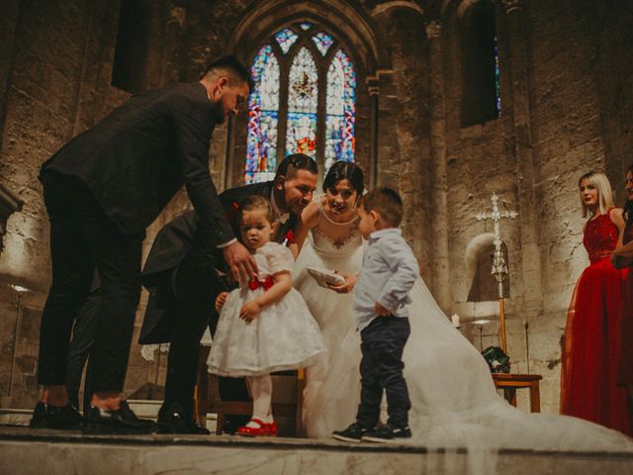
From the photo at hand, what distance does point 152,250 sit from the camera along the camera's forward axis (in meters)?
3.12

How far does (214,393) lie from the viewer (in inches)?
141

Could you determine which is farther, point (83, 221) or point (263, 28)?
point (263, 28)

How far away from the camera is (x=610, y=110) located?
26.2 ft

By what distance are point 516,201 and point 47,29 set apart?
7.27m

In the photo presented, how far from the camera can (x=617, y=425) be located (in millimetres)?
4211

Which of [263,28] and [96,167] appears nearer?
[96,167]

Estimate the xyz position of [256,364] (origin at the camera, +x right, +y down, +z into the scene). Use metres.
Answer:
(-0.26, 0.55, 2.77)

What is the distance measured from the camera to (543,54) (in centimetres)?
951

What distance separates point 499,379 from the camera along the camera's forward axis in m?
5.41

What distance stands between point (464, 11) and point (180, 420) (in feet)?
33.0

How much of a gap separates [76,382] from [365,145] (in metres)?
8.15

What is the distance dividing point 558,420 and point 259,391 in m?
1.24

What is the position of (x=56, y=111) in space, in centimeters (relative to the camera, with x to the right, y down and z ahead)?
(-375, -182, 924)

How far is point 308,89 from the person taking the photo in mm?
11695

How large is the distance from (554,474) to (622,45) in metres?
7.17

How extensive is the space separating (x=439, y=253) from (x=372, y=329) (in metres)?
7.42

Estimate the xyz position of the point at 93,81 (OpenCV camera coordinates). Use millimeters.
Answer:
(-3456, -2414, 9914)

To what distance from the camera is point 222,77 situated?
2.86 metres

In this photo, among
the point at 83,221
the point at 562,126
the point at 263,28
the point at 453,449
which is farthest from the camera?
the point at 263,28

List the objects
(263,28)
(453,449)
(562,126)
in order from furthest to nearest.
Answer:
(263,28) > (562,126) > (453,449)

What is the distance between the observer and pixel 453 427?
243 cm

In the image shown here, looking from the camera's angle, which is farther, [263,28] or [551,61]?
[263,28]
